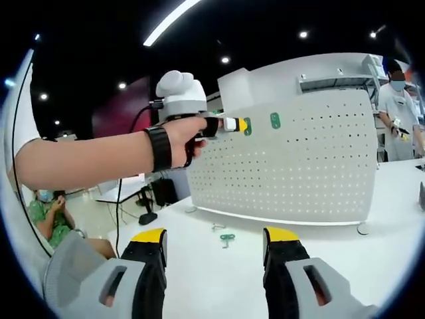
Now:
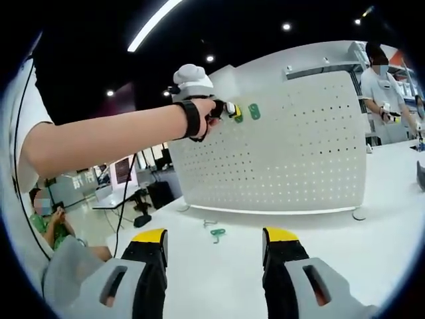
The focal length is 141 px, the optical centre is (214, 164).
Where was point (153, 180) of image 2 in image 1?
[158, 176]
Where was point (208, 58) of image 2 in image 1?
[223, 60]
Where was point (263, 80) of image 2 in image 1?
[276, 87]
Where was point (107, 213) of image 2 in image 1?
[110, 205]
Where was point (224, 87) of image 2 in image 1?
[238, 90]
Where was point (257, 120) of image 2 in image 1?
[269, 131]
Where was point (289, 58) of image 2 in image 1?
[304, 66]
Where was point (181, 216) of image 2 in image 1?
[188, 218]
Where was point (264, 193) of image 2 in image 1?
[269, 201]
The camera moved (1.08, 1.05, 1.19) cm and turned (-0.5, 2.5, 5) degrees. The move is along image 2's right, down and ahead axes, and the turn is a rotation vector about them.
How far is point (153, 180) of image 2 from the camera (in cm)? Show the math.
In image 1: (158, 176)
Lens distortion: too large to triangulate
Depth by eye ~ 300.5 cm
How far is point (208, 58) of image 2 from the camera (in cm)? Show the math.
In image 1: (223, 60)
Lens distortion: too large to triangulate
Depth by eye ~ 215.7 cm
